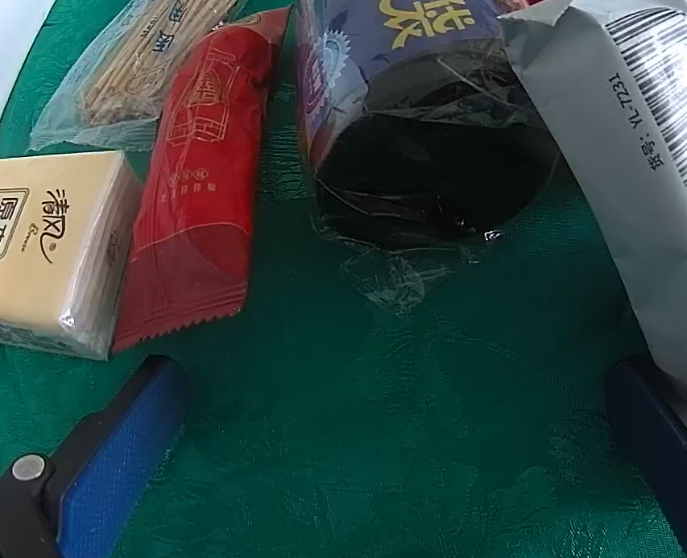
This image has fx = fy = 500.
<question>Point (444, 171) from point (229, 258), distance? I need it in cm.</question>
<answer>Approximately 4.9 centimetres.</answer>
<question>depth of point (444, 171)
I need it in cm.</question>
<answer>Approximately 10.3 centimetres.</answer>
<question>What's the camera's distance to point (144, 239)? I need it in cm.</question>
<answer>Approximately 10.5 centimetres.</answer>
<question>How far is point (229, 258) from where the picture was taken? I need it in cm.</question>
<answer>Approximately 10.1 centimetres.</answer>
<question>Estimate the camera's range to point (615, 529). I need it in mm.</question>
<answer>Approximately 89 millimetres.</answer>
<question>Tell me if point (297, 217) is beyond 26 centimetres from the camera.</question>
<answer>No.</answer>
